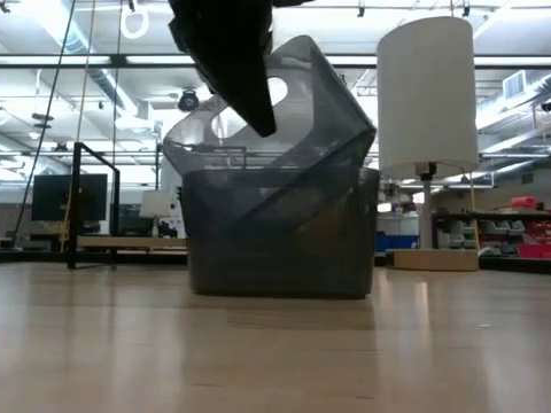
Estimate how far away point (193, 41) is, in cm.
23.1
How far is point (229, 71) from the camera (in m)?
0.237
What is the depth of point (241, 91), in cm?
23.8
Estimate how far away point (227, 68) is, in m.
0.237
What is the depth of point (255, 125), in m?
0.246
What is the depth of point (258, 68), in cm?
23.5
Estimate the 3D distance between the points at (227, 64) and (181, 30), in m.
0.035
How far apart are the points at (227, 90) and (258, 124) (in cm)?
2.9
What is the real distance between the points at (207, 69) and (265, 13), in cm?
4.8
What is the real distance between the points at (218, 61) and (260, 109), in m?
0.039
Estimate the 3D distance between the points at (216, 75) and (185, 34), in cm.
3.0
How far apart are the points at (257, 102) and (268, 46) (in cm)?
5.5
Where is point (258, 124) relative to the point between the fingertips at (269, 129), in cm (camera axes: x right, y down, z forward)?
-0.7, -0.2, -0.5
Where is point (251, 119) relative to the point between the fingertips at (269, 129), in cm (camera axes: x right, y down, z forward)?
-1.2, -0.5, -0.5
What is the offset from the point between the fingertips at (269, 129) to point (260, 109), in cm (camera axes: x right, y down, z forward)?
-0.7, -1.1, -0.7
